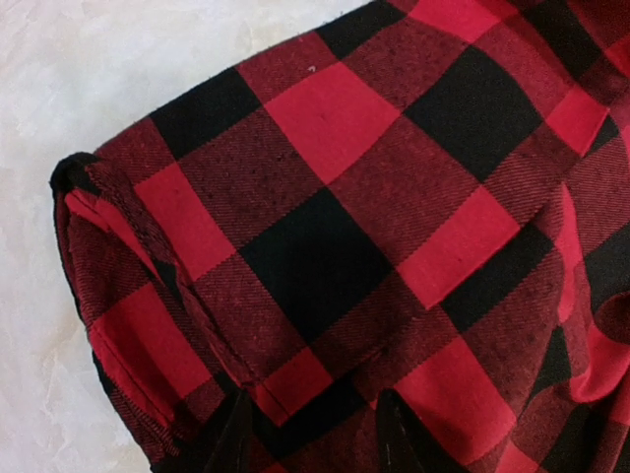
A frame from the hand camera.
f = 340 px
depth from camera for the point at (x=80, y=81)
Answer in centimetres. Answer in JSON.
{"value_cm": 12}
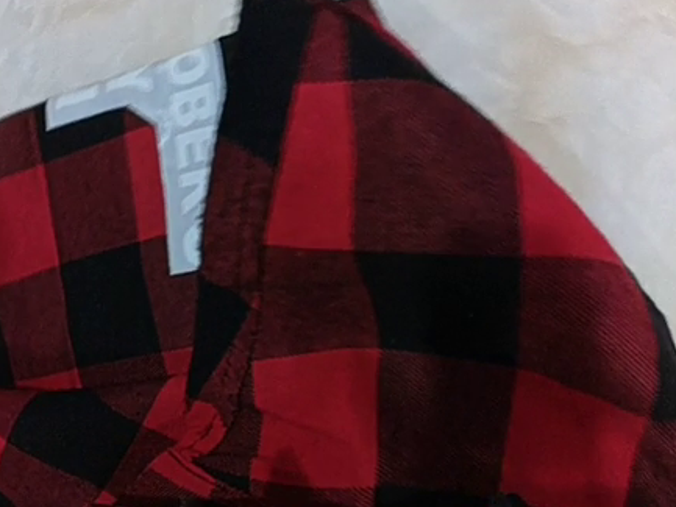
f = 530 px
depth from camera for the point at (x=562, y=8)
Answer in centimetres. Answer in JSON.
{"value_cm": 16}
